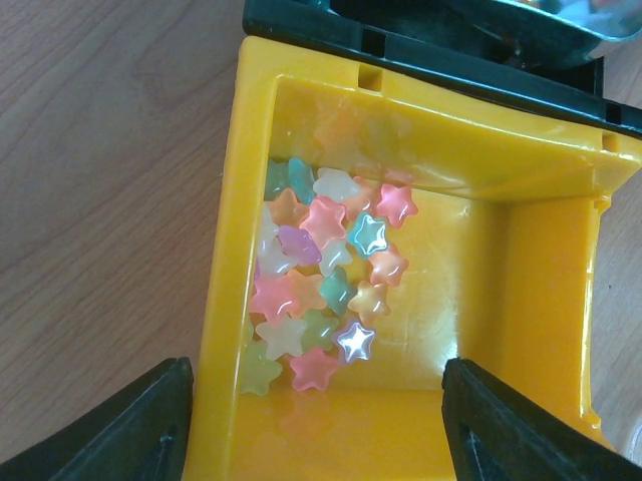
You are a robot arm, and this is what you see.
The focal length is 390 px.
Which of the yellow bin near <471, 301> or point <163, 93> is the shorter distance from the camera? Return JSON.
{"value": "point <163, 93>"}
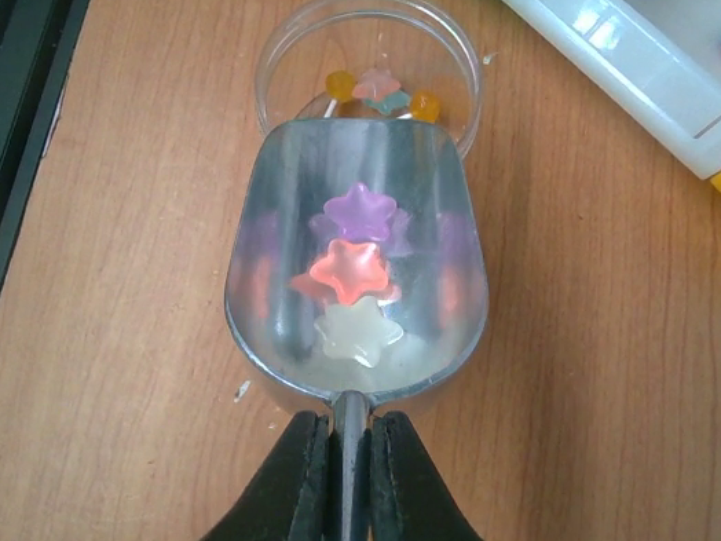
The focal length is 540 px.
Which of the scoop near <354, 266> or point <575, 382> is the shorter distance from the camera? Return JSON.
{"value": "scoop near <354, 266>"}
